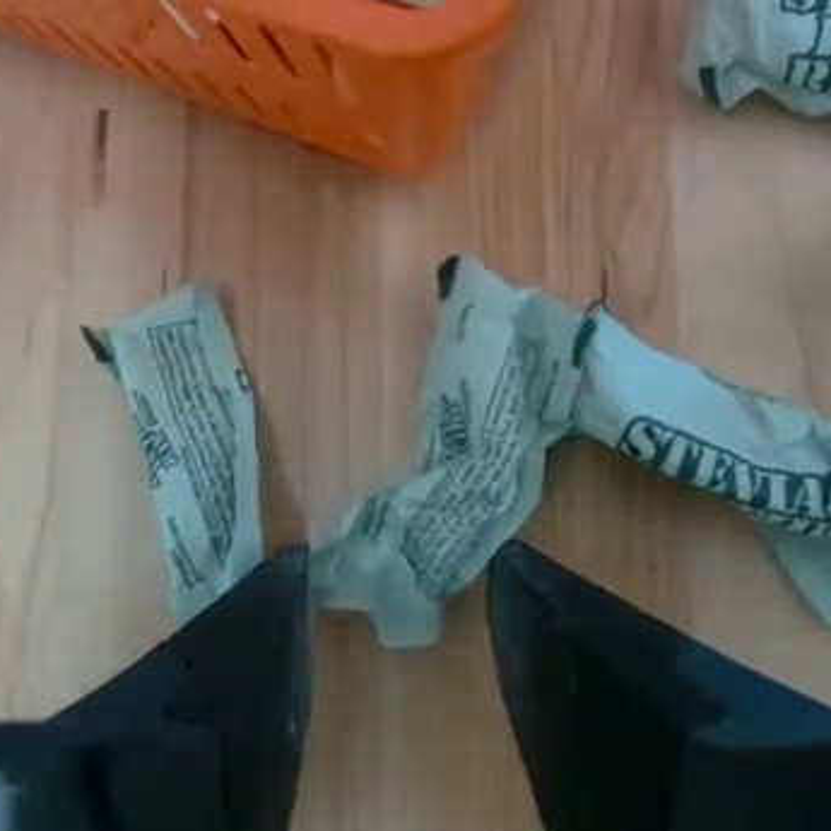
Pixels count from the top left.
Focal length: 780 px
To face the small pale green paper sachet at 540,372 head-on, the hand should translate 1 inch to the right and 1 inch up.
